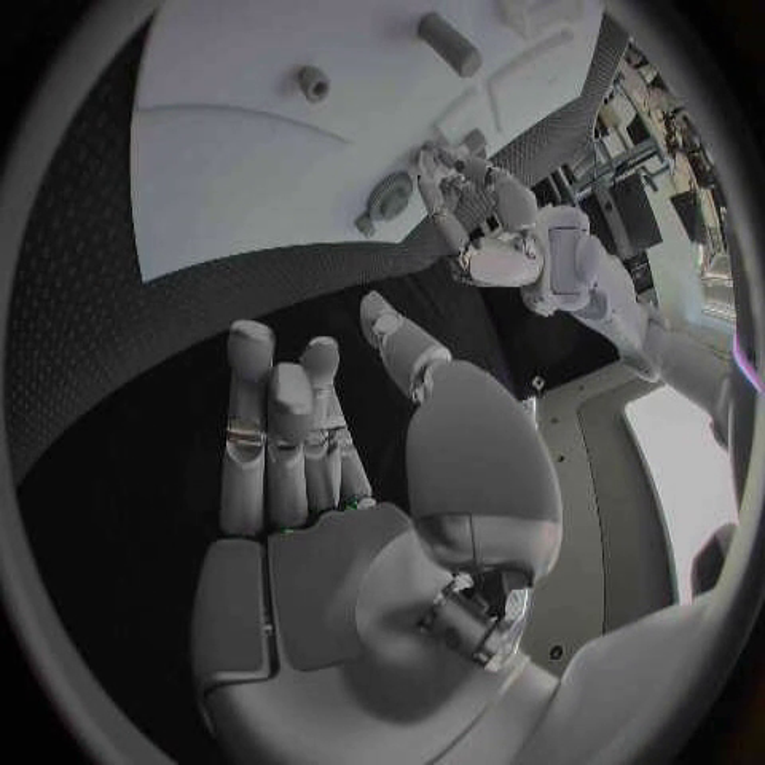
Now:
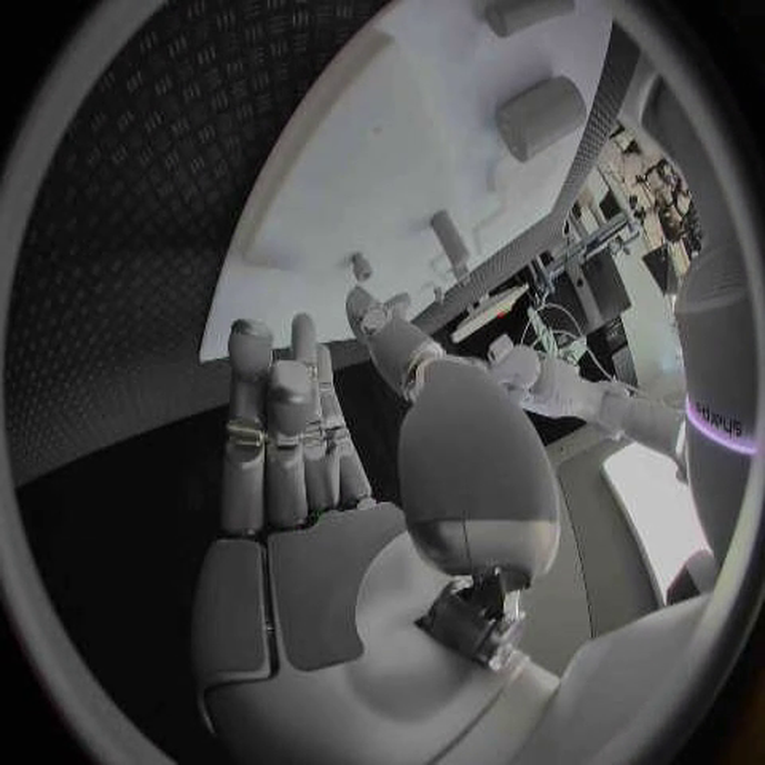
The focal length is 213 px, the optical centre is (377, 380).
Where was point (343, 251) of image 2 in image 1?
[285, 69]
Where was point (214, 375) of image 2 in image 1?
[172, 303]
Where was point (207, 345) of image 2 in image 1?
[144, 258]
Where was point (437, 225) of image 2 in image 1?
[429, 34]
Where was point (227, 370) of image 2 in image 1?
[186, 294]
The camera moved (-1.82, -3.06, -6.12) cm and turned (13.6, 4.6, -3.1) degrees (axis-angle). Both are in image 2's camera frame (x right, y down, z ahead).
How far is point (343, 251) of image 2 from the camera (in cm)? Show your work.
Match in image 1: (285, 69)
Lens distortion: too large to triangulate
Depth by eye ~ 13.4 cm
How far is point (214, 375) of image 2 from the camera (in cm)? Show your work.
Match in image 1: (172, 303)
Lens distortion: too large to triangulate
Depth by eye ~ 19.3 cm
